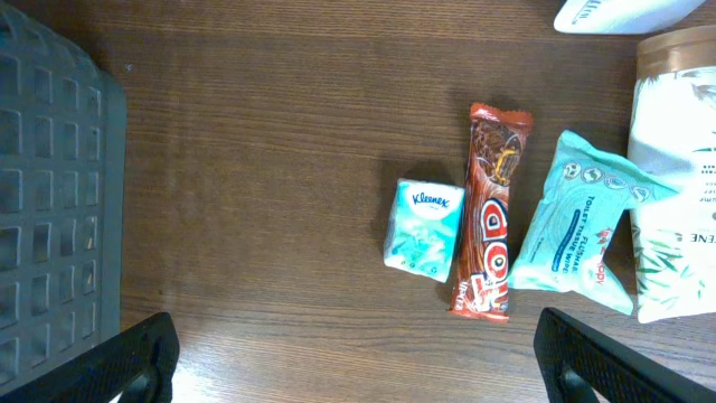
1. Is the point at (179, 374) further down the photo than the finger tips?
Yes.
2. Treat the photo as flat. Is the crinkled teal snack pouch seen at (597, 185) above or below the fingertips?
Above.
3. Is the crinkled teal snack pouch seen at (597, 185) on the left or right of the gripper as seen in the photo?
Right.
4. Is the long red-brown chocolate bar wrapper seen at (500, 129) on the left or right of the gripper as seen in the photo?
Right.
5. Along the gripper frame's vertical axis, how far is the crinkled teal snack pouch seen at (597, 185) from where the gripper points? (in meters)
0.03 m down.
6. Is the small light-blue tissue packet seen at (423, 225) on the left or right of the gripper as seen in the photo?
Right.
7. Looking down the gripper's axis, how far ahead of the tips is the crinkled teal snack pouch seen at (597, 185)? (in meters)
About 0.16 m.
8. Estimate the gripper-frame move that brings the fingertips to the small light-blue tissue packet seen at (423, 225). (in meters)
0.05 m to the right, 0.07 m down and 0.18 m forward.
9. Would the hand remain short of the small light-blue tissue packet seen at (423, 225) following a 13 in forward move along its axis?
No.
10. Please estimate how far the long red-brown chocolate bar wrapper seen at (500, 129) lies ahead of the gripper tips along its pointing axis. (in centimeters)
About 21 cm.
